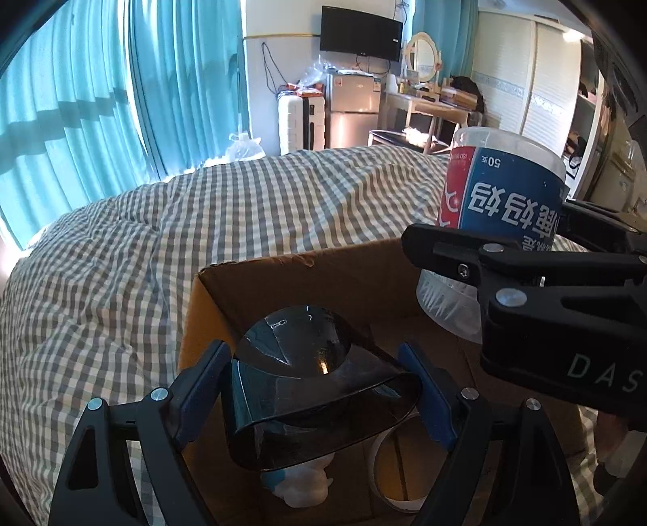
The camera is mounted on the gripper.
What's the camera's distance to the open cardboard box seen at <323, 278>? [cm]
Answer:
16.9
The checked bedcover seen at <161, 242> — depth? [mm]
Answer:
290
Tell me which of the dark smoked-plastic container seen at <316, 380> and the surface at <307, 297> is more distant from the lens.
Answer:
surface at <307, 297>
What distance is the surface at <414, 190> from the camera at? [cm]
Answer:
38.5
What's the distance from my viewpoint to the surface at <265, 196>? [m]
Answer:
0.362
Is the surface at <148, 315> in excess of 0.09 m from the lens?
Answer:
yes
